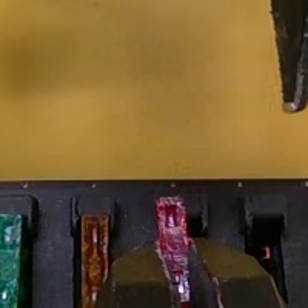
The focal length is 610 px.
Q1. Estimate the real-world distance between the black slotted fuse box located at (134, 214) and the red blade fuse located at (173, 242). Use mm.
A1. around 18 millimetres

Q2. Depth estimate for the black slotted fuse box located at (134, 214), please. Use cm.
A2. around 11.9 centimetres

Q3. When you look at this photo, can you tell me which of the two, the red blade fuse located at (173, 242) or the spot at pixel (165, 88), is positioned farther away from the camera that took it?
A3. the spot at pixel (165, 88)

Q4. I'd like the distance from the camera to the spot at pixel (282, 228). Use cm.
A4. around 11.9 centimetres

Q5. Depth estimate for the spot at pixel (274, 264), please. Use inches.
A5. around 4.7 inches

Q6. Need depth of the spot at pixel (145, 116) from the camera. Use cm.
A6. around 15.3 centimetres

